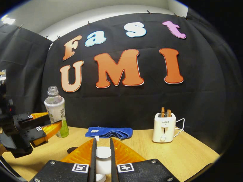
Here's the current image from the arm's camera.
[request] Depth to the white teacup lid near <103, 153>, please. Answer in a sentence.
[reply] Looking through the camera, the white teacup lid near <103, 153> is about 3.8 in away.
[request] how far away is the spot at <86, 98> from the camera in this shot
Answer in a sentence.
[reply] The spot at <86, 98> appears at a camera distance of 26.7 in.
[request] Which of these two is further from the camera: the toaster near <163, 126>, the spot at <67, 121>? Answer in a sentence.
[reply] Given the toaster near <163, 126> and the spot at <67, 121>, the farther one from the lens is the spot at <67, 121>.
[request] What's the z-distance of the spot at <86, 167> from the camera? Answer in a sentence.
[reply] Relative to the camera, the spot at <86, 167> sits at a depth of 2.1 in.
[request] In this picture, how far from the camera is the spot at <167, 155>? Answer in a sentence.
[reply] From the viewpoint of this photo, the spot at <167, 155> is 10.5 in away.
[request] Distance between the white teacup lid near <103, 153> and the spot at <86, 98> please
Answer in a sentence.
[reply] Taking depth into account, the white teacup lid near <103, 153> and the spot at <86, 98> are 24.9 in apart.
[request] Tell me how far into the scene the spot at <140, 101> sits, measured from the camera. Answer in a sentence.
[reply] The range from the camera to the spot at <140, 101> is 23.7 in.
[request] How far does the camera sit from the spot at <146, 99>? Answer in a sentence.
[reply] In this image, the depth of the spot at <146, 99> is roughly 23.4 in.
